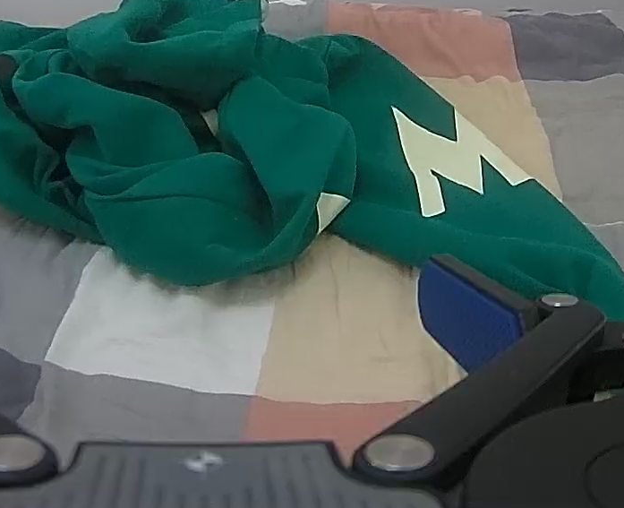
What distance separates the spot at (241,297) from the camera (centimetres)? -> 49.4 cm.
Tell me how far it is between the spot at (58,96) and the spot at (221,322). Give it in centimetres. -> 23.7 cm.
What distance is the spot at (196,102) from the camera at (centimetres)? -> 55.8 cm.
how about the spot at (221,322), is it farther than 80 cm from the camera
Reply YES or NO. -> NO.
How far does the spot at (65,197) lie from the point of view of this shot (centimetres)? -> 54.1 cm.
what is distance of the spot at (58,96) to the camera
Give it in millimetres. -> 522 mm.
